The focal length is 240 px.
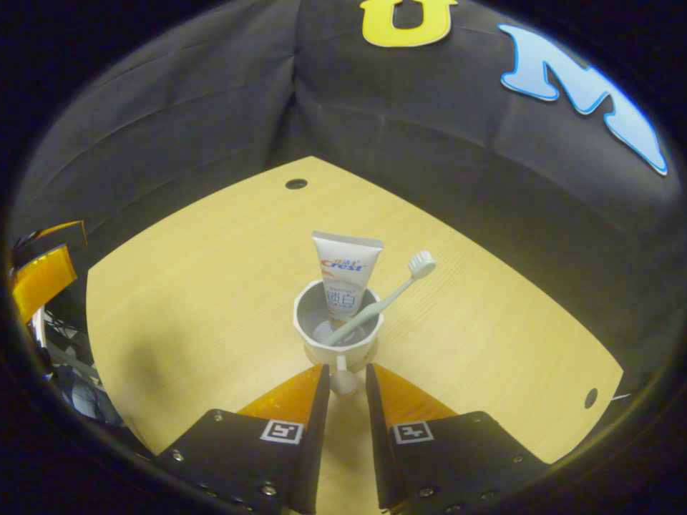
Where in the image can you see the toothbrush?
[388, 295]

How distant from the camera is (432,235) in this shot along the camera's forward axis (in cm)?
33.7

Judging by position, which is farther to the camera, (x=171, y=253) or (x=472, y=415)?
(x=171, y=253)

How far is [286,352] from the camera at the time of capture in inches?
7.98

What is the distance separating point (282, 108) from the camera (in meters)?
0.61

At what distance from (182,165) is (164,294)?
0.58m

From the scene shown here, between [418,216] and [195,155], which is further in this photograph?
[195,155]

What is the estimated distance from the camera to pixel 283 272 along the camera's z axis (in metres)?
0.28

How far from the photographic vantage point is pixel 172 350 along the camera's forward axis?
0.20 m

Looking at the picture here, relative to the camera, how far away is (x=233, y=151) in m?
0.64

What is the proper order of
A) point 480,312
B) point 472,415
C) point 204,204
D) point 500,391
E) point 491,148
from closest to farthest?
1. point 472,415
2. point 500,391
3. point 480,312
4. point 491,148
5. point 204,204

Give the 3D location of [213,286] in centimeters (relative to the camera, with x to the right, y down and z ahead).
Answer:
(-16.7, 3.8, 26.9)

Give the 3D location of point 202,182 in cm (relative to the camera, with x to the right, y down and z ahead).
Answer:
(-46.7, -29.7, 65.1)

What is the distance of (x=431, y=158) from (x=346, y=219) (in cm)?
25.6

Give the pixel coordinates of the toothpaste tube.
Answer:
[344,278]

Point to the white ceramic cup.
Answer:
(338, 336)

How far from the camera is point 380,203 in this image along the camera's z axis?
1.328ft

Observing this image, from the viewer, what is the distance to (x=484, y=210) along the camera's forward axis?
383 millimetres

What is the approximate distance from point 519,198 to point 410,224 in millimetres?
211

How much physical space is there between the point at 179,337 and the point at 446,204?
1.723ft
